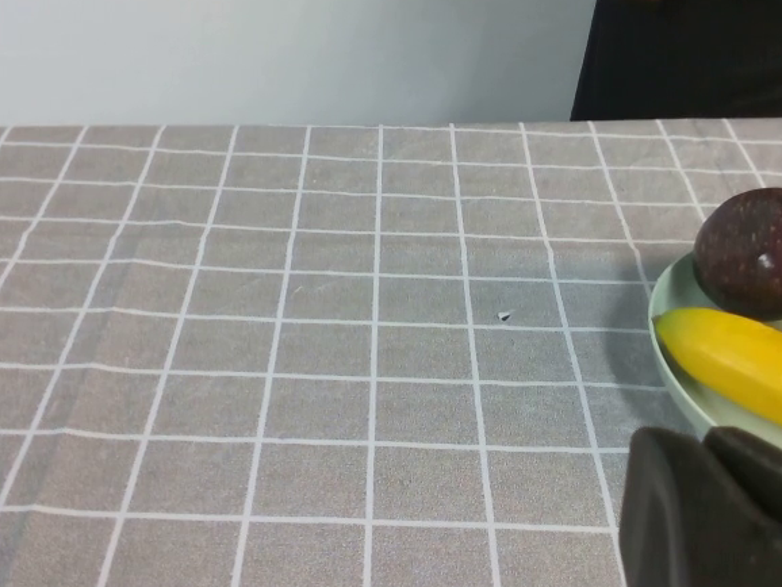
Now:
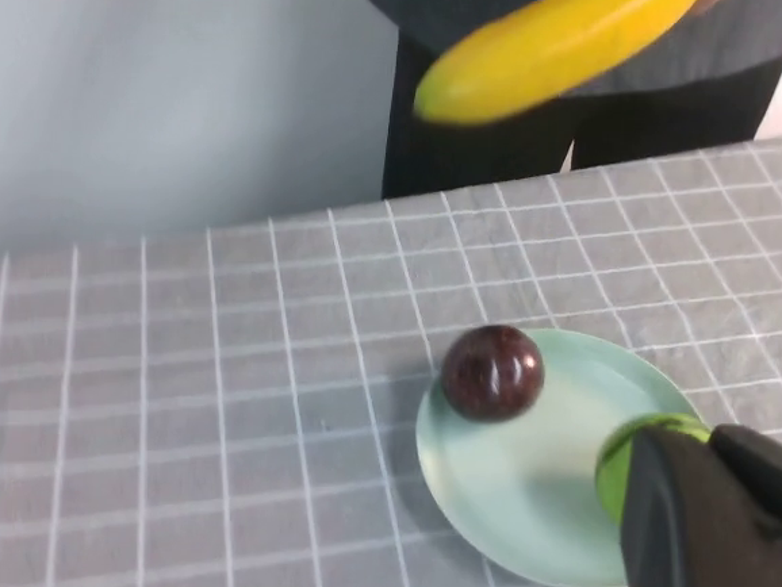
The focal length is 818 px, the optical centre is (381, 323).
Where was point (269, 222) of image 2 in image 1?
[450, 125]
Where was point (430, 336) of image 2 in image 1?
[640, 245]
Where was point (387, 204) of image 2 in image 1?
[589, 123]
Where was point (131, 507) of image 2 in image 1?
[259, 364]
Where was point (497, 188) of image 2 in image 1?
[725, 122]
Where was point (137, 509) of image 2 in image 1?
[265, 367]
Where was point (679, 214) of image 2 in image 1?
out of view
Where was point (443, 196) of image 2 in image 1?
[658, 122]
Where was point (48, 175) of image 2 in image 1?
[213, 117]
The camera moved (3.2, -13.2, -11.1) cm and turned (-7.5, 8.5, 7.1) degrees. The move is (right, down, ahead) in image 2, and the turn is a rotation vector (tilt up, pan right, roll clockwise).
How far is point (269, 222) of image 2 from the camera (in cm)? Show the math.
Same point in image 1: (450, 125)
Lens distortion: small
With the camera's turn undone = (450, 125) rotated by (7.5, -8.5, -7.1) degrees = (296, 7)
Shift in y = 7 - 222 = -215 px
Pixels from centre = 7 - 323 = -316 px
Depth = (focal length * move down - pixels from centre * move ahead) / shift = (818 * (-13.2) - (-316) * (-11.1)) / (-215) = (-10797.6 - 3507.6) / (-215) = -14305.2 / (-215) = 66.5 cm
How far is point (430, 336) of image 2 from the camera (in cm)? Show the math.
Same point in image 1: (640, 245)
Lens distortion: small
With the camera's turn undone = (640, 245) rotated by (7.5, -8.5, -7.1) degrees = (498, 116)
Shift in y = 116 - 336 = -220 px
Pixels from centre = 116 - 323 = -207 px
Depth = (focal length * move down - pixels from centre * move ahead) / shift = (818 * (-13.2) - (-207) * (-11.1)) / (-220) = (-10797.6 - 2297.7) / (-220) = -13095.3 / (-220) = 59.5 cm
